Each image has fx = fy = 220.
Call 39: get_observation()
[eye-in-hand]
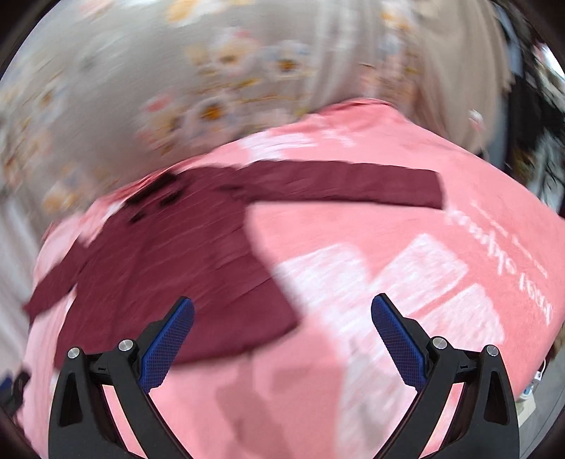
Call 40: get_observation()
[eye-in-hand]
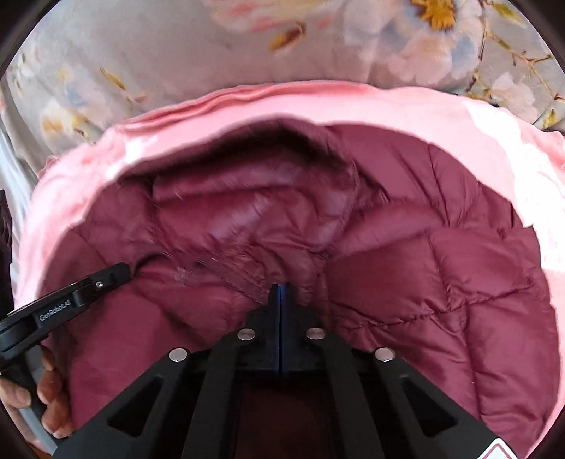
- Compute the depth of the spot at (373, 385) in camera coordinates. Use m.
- The camera is 0.06 m from the spot at (373, 385).
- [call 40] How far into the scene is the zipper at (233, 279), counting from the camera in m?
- I'd estimate 0.13 m.
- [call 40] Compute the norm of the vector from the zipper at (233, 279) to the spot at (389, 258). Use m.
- roughly 0.09 m
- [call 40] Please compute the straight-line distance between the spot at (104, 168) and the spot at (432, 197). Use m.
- About 0.48 m.
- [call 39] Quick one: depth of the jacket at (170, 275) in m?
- About 0.33 m from the camera.
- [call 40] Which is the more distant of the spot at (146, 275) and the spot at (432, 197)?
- The spot at (146, 275) is farther.
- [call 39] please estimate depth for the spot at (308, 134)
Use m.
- Looks like 0.70 m.
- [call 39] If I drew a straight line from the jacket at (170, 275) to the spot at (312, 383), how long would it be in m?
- That's roughly 0.28 m.
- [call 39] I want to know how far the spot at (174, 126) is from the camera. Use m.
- The camera is 0.57 m from the spot at (174, 126).
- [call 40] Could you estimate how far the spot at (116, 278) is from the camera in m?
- About 0.14 m.
